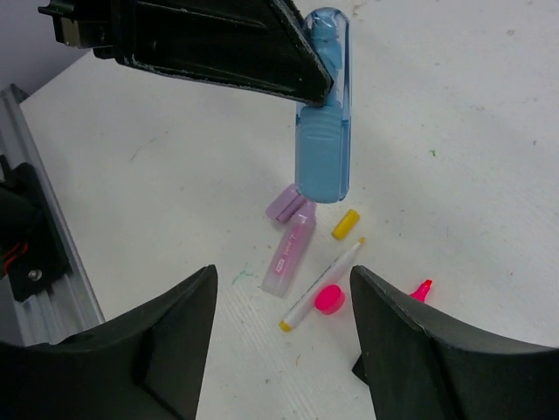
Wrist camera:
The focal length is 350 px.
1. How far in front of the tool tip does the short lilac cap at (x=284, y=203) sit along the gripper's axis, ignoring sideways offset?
Along the gripper's pointing direction, the short lilac cap at (x=284, y=203) lies ahead of the fingertips by 0.145 m.
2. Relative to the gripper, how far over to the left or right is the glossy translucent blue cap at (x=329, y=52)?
To line the gripper up with the glossy translucent blue cap at (x=329, y=52), it needs to move 0.018 m to the right.
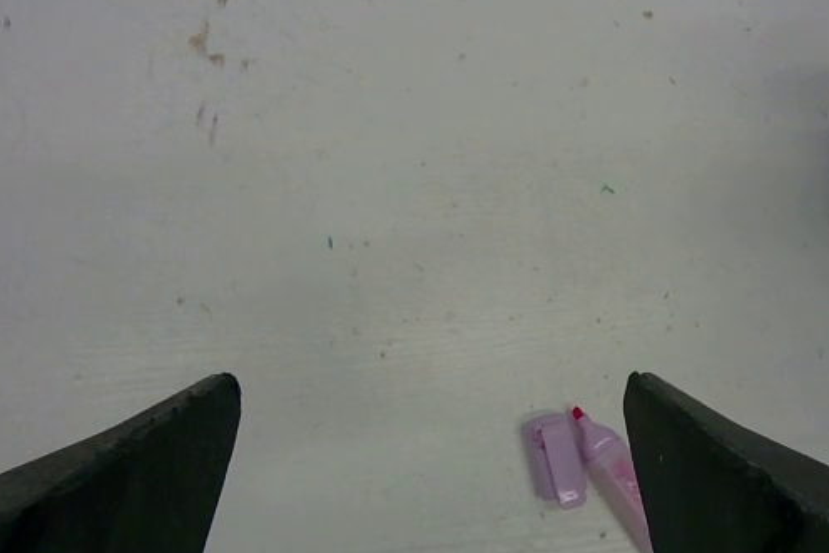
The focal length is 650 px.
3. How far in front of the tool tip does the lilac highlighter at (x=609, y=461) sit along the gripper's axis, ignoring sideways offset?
Along the gripper's pointing direction, the lilac highlighter at (x=609, y=461) lies ahead of the fingertips by 0.068 m.
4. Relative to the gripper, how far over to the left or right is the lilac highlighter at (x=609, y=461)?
To line the gripper up with the lilac highlighter at (x=609, y=461), it needs to move 0.075 m to the right.
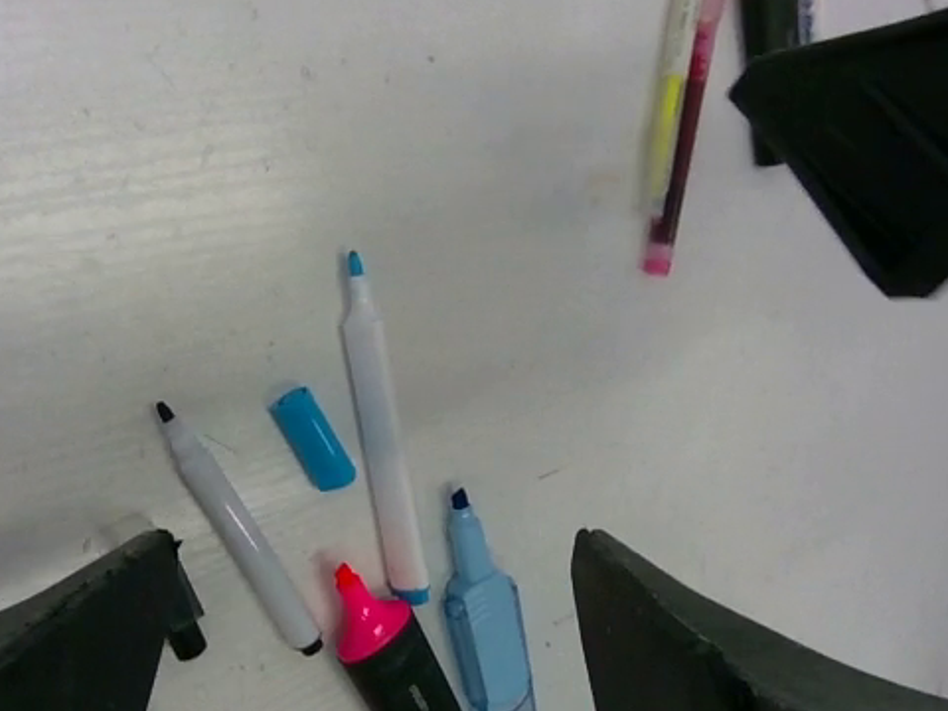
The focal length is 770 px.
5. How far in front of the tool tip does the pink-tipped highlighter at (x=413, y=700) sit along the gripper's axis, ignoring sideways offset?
Along the gripper's pointing direction, the pink-tipped highlighter at (x=413, y=700) lies ahead of the fingertips by 0.014 m.
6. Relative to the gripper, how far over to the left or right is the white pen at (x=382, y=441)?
To line the gripper up with the white pen at (x=382, y=441), it needs to move 0.005 m to the left.
